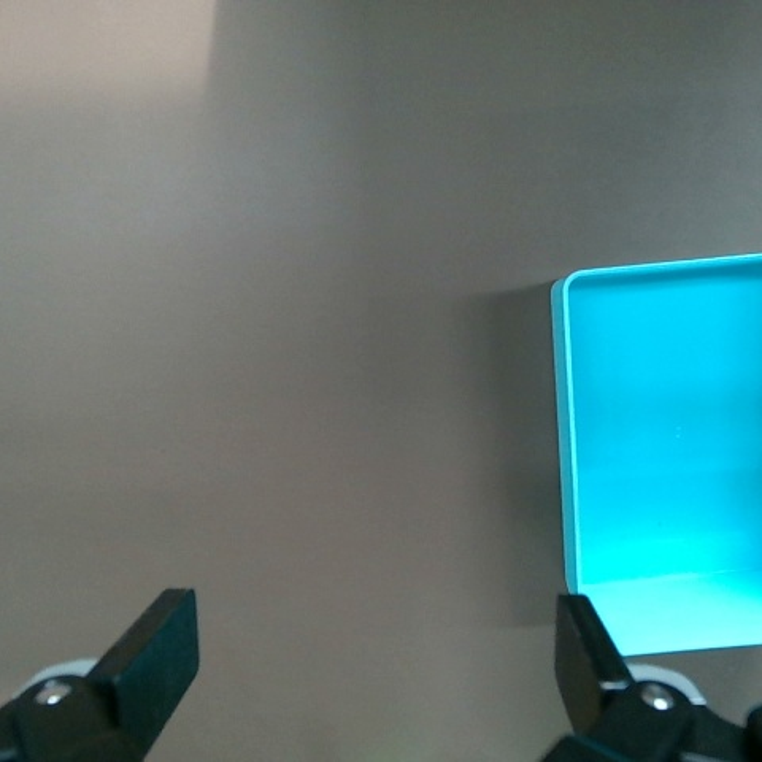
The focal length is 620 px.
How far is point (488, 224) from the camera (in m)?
0.54
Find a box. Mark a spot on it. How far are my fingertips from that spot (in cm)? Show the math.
Where the fingertips would meet: at (382, 607), depth ≈ 16.4 cm
Box: at (721, 381), depth ≈ 56.3 cm
Ahead = object depth - fingertip depth = 56.3 - 16.4 = 39.9 cm
Right of the fingertips ≈ 28.5 cm
Down from the fingertips ≈ -6.1 cm
Distance = √(ahead² + right² + down²) = √(39.9² + 28.5² + (-6.1)²) = 49.4 cm
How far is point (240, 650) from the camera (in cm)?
62.4
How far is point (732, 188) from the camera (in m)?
0.53
